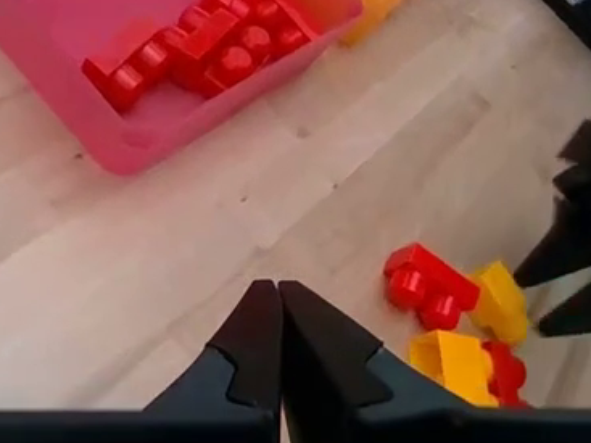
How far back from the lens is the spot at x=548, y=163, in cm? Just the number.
59.9
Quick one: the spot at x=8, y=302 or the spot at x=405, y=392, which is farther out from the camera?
spot at x=8, y=302
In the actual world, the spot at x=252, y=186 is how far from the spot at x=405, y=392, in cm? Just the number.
33.4
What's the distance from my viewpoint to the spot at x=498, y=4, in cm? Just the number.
70.6
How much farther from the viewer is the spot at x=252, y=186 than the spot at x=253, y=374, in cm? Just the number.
32.5
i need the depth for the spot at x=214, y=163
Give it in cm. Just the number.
38.3
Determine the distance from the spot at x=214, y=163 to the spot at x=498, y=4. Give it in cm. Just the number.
51.0
